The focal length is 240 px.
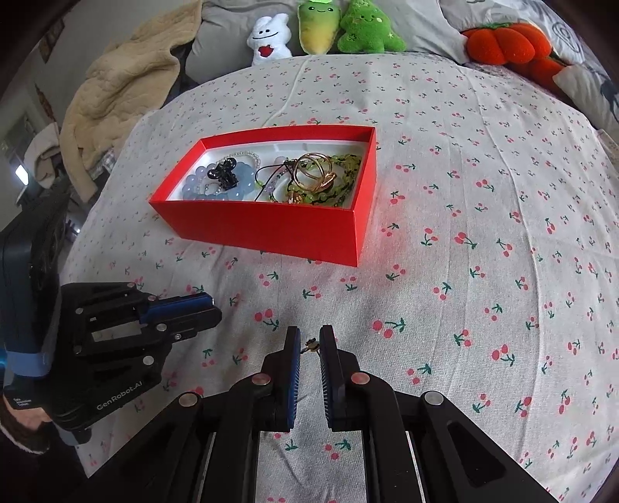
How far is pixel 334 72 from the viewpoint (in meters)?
0.289

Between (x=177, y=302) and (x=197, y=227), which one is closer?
(x=177, y=302)

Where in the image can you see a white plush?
(268, 39)

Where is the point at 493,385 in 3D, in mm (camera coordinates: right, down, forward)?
(107, 67, 98)

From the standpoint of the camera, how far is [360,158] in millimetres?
157

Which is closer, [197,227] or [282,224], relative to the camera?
[282,224]

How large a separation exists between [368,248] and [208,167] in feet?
0.517

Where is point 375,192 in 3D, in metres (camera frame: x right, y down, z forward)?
(0.054, -0.067, 0.188)

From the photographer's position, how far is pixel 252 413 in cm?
6.1

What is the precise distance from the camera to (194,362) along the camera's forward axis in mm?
148

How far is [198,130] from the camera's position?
12.79 inches

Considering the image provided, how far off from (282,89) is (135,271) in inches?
13.92

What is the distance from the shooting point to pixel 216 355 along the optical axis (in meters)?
0.149

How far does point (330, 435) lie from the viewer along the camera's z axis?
0.350ft

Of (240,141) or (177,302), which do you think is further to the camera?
(240,141)

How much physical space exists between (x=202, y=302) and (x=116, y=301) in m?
0.069

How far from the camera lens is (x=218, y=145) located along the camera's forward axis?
0.669 feet

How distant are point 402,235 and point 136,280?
0.251 m
